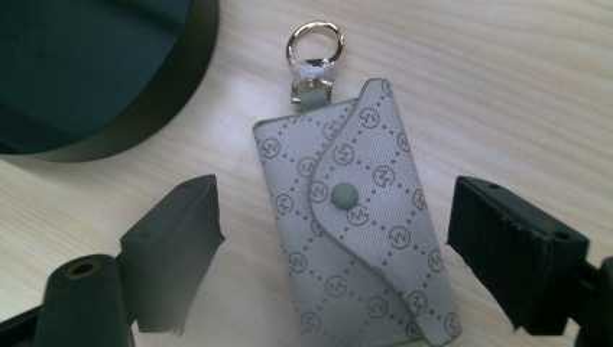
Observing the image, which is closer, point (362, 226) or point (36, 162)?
point (362, 226)

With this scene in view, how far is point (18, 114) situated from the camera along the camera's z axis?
16.2cm

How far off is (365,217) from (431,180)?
47 millimetres

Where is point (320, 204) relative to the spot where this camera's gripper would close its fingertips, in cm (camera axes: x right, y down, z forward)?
(-0.3, 0.6, 0.9)

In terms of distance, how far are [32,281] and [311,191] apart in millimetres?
148

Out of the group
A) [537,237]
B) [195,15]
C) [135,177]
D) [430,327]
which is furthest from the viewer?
[135,177]

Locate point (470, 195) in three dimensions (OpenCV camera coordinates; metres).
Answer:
(0.044, 0.006, 0.084)

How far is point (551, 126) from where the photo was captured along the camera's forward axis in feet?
0.478

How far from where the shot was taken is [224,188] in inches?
6.01

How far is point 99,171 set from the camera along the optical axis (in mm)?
157

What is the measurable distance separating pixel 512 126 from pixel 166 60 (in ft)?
0.518

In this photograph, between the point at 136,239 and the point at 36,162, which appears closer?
the point at 136,239

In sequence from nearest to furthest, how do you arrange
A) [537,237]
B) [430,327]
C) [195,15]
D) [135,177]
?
[537,237]
[430,327]
[195,15]
[135,177]

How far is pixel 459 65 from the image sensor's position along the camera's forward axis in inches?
5.95

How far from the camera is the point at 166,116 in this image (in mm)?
152

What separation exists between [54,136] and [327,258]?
0.150 meters

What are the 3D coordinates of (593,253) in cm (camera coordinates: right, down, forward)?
(12.8, 3.6, 13.9)

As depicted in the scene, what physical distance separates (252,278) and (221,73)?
0.102m

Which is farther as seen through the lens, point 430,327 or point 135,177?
point 135,177

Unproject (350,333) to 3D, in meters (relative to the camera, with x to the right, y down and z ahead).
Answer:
(0.018, 0.064, 0.124)

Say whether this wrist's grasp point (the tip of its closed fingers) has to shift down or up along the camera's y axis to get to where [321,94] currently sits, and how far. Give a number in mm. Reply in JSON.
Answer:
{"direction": "up", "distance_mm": 43}

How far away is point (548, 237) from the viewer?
6.2 cm

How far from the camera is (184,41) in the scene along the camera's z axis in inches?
5.27

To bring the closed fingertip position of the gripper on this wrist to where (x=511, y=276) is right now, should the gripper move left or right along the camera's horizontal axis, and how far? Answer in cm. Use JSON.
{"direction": "right", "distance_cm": 3.8}

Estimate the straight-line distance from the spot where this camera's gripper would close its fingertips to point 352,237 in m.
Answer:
0.021

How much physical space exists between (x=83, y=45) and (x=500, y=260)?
0.672ft

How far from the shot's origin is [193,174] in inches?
6.07
